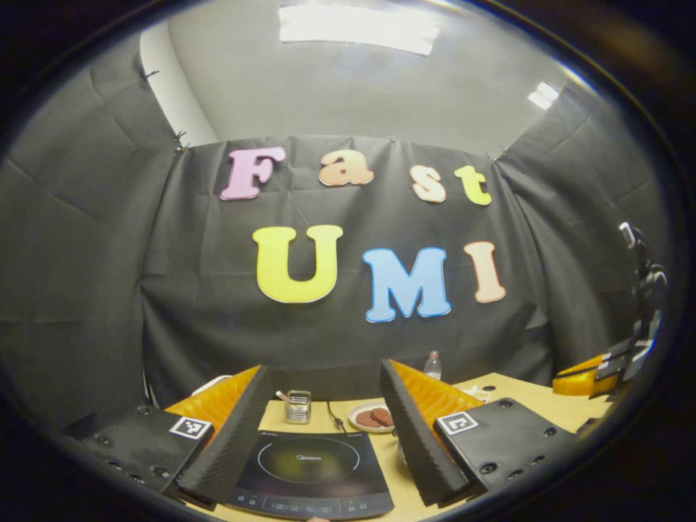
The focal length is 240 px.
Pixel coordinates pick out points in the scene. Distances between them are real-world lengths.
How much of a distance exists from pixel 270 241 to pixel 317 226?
20.7cm

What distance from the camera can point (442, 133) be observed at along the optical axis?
2306mm

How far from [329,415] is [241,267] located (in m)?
0.705

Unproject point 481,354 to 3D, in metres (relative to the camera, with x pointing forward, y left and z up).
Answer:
(0.858, -0.628, -0.472)

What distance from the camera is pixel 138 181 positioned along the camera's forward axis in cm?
65.3

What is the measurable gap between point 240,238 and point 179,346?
57.2cm

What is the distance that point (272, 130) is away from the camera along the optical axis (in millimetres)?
2337

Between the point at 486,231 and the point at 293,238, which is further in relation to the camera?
the point at 486,231

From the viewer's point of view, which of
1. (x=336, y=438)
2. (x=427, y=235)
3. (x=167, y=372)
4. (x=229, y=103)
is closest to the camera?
(x=336, y=438)

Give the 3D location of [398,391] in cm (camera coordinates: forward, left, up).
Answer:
(10.3, -2.9, -7.8)

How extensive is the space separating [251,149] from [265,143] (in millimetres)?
102

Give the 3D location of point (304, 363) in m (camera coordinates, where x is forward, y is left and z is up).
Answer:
(0.779, 0.152, -0.437)

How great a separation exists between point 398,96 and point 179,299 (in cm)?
282.8

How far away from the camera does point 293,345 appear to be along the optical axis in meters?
0.787

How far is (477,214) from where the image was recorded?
1.121 m

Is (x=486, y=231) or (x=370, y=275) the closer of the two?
(x=370, y=275)

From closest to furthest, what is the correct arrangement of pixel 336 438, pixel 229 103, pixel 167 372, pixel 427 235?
pixel 336 438, pixel 167 372, pixel 427 235, pixel 229 103

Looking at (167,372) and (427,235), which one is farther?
(427,235)

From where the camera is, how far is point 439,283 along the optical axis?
3.078ft

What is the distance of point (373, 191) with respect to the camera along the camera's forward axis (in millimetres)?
1056

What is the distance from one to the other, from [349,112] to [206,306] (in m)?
2.647

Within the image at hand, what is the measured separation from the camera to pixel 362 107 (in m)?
2.099

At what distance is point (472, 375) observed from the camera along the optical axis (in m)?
0.827
